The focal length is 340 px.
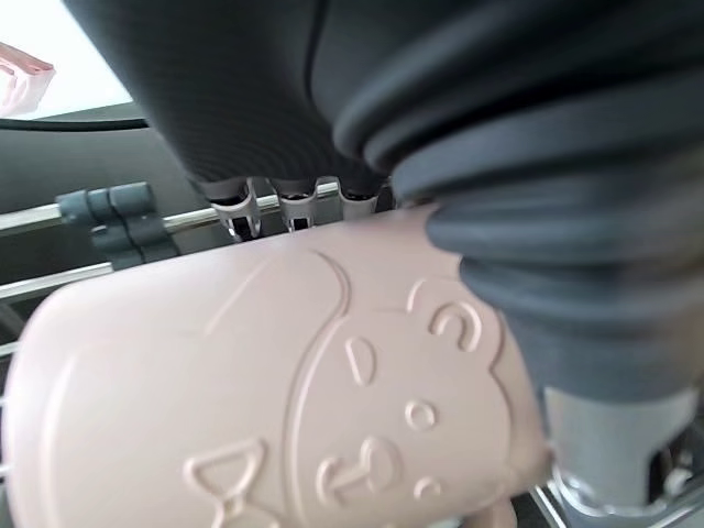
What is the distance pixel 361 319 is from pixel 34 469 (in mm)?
88

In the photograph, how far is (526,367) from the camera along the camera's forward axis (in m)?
0.090

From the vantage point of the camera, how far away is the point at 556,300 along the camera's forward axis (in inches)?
2.88

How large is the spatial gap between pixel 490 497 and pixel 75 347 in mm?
123

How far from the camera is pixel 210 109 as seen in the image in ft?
0.263

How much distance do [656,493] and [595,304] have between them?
55mm

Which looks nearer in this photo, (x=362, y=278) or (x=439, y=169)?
(x=439, y=169)

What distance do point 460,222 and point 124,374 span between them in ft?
0.312

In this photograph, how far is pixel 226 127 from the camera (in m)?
0.085

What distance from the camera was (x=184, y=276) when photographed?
0.349 ft

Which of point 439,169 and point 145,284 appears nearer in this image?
point 439,169

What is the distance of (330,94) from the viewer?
72 millimetres

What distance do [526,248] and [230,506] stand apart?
92mm

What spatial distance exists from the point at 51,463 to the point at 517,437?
12.0 cm

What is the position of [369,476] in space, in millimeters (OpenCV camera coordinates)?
(3, 51, 91)

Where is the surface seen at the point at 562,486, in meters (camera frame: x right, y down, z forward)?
(0.055, 0.055, 0.092)

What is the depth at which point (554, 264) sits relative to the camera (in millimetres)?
70

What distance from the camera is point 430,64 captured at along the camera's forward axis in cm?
6.0

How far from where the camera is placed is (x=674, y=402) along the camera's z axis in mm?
75

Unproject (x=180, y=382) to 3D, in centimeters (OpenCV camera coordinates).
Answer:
(-4.7, 2.7, 9.3)
